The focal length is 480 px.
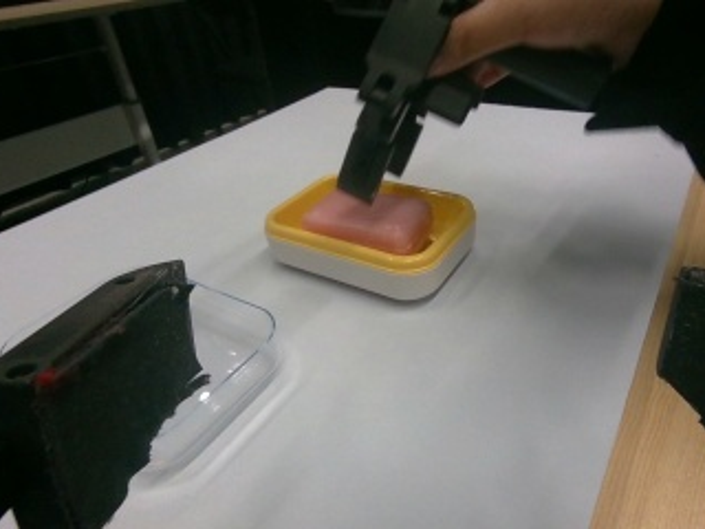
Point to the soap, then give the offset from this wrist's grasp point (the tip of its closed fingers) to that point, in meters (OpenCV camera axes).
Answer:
(377, 223), offset (0.000, -0.033, 0.188)

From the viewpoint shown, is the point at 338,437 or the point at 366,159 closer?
the point at 338,437

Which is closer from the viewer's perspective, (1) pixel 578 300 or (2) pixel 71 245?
(1) pixel 578 300

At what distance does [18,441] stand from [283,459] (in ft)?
0.572

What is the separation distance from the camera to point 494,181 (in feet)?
1.391

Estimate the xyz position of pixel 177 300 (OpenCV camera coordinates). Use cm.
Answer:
(-3.0, 0.6, 8.4)

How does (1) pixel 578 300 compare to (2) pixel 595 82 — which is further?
(1) pixel 578 300

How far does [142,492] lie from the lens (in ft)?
0.700

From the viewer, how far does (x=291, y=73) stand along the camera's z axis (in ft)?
4.657

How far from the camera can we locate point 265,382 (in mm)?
257

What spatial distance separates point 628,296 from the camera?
0.920 ft

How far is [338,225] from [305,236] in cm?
2.2

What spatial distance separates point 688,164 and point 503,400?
0.332 metres

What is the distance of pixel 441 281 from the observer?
294mm

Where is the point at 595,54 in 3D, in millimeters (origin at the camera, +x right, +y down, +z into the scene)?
(119, -103, 226)

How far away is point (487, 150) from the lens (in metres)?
0.485

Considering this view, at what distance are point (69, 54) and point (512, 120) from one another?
1863mm

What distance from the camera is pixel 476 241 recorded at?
0.348 meters
